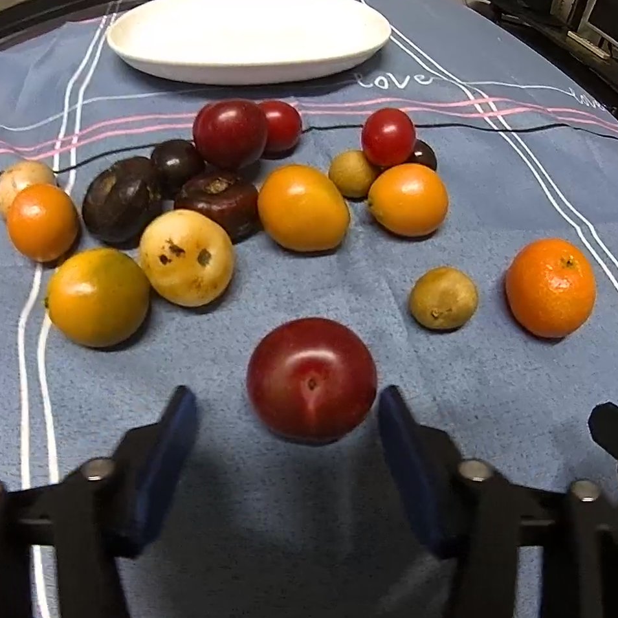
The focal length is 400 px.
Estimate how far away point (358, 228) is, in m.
0.19
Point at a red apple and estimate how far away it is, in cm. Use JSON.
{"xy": [312, 381], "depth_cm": 11.1}
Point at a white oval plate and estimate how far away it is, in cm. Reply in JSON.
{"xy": [251, 33], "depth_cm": 32.9}
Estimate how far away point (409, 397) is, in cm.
14.3
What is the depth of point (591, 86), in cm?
69.3
